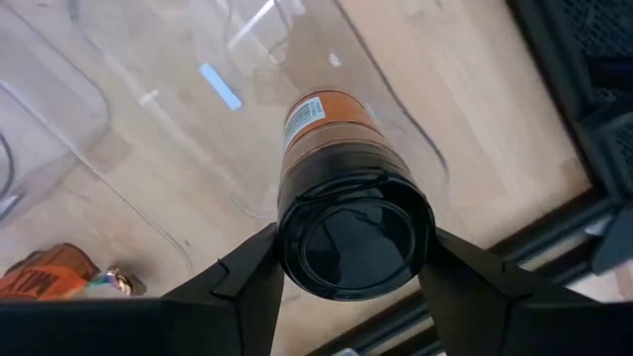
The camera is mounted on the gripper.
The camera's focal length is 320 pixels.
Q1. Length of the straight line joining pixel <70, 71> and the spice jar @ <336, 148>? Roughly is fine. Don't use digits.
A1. Twenty-six centimetres

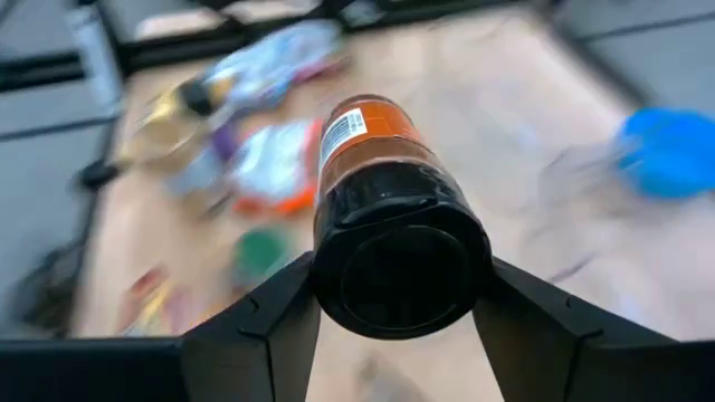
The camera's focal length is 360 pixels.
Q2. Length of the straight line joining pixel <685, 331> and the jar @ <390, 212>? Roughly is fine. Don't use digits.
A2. Forty centimetres

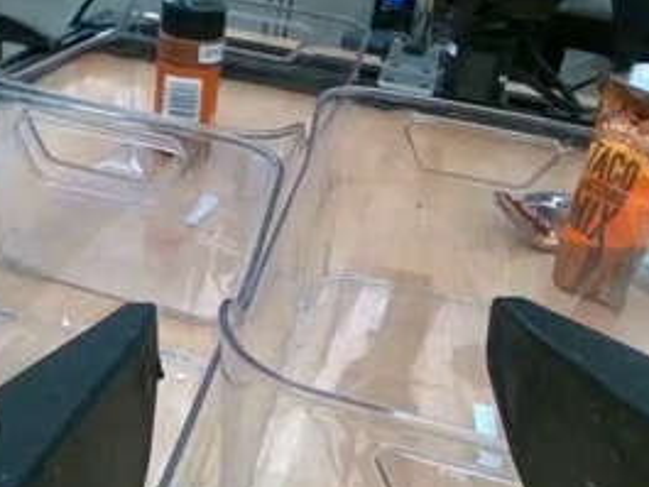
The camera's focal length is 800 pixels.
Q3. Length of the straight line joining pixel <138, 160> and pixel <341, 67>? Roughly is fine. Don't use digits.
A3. Forty-two centimetres

